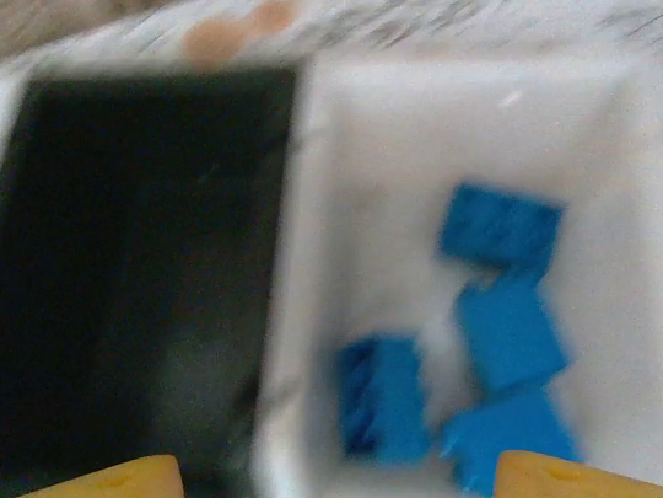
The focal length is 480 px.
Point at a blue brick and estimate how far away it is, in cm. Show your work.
Position in the image: (494, 226)
Opposite edges: (446, 216), (555, 240)
Size in pixels = √((555 - 446)² + (240 - 216)²) = 112 px
True size ≈ 4.6 cm
Depth = focal length · true size / size in pixels = 480 · 4.6 / 112 = 19.7 cm
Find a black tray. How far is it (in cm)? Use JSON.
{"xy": [103, 343], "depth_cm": 23.5}
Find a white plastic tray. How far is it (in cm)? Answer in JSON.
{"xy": [393, 128], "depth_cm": 19.3}
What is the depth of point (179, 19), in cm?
30.3
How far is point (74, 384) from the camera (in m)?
0.218
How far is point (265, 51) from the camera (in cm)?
28.4
